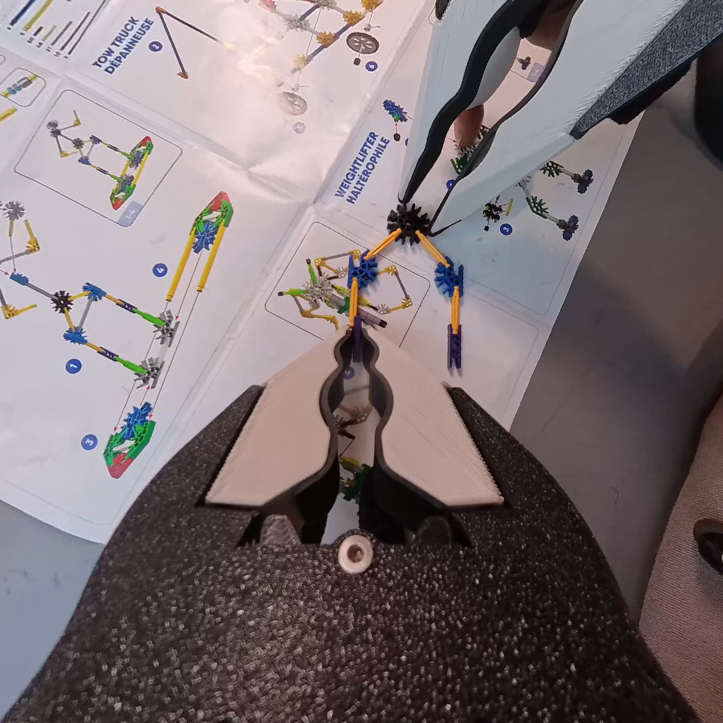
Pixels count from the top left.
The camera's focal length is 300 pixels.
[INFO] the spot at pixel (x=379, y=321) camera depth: 15.7 centimetres
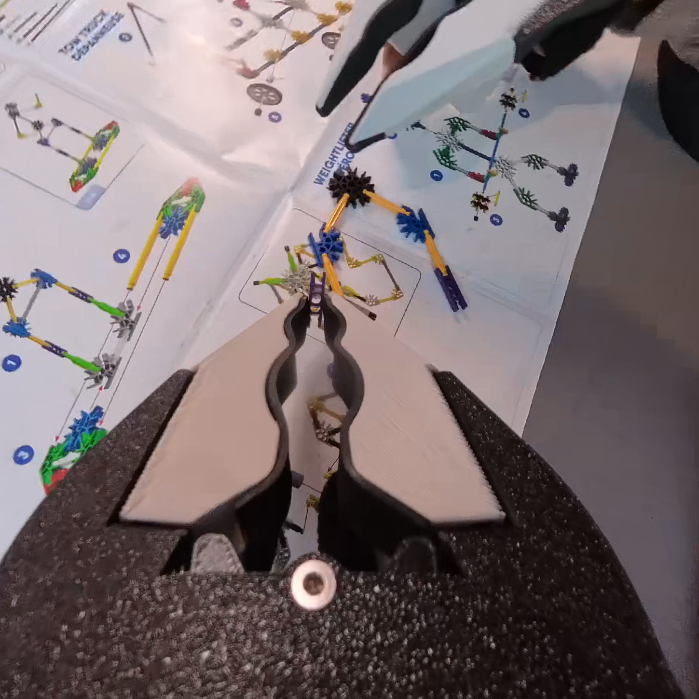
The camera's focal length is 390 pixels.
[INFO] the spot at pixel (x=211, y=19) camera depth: 20.3 centimetres
